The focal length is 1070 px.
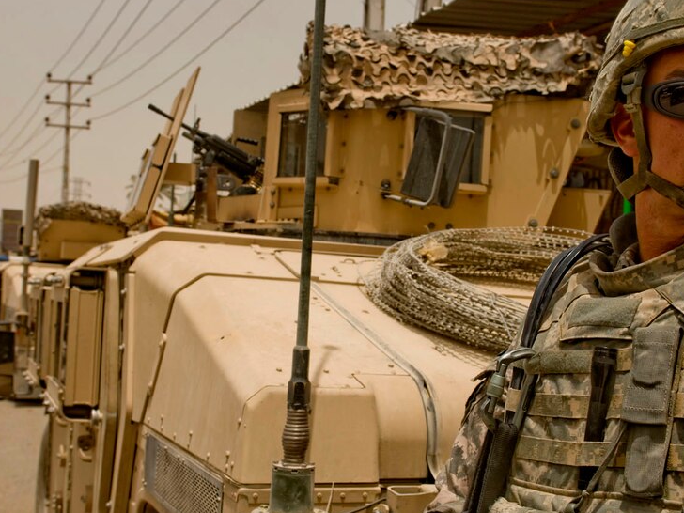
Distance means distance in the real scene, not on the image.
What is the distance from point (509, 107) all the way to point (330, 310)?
6.65ft

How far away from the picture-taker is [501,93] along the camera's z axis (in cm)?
545

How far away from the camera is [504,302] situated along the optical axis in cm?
383

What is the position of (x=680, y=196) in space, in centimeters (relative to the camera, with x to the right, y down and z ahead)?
(63, -11, 200)

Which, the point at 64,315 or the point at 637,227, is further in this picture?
the point at 64,315

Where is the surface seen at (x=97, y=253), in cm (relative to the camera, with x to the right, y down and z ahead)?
(-128, -2, 564)

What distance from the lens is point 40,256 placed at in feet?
46.7

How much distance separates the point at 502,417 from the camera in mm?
2322

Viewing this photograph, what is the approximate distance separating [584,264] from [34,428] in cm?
1069

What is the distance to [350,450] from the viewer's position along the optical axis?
3.15m

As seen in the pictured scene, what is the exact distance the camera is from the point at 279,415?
121 inches

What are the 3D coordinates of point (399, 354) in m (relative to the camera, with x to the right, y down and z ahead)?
(0.19, 0.33, 3.57)

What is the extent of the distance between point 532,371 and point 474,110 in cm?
336

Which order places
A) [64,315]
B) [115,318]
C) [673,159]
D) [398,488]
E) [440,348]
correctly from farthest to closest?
1. [64,315]
2. [115,318]
3. [440,348]
4. [398,488]
5. [673,159]

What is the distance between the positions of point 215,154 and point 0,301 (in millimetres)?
12203

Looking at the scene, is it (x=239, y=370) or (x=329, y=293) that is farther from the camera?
(x=329, y=293)

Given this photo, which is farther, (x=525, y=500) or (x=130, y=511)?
(x=130, y=511)

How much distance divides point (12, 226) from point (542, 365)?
30460 millimetres

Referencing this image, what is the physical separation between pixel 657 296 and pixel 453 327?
1.78 metres

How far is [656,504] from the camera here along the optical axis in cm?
186

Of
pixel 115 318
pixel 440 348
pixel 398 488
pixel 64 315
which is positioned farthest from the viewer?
pixel 64 315

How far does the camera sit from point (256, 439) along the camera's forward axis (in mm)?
3030

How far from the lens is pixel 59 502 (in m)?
5.78
